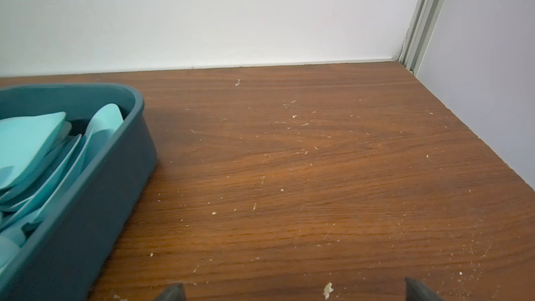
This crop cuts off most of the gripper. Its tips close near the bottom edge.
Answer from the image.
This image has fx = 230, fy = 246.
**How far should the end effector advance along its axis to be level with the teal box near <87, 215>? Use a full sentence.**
The gripper's remaining advance to be level with the teal box near <87, 215> is 0.069 m.

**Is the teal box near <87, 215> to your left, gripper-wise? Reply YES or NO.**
YES

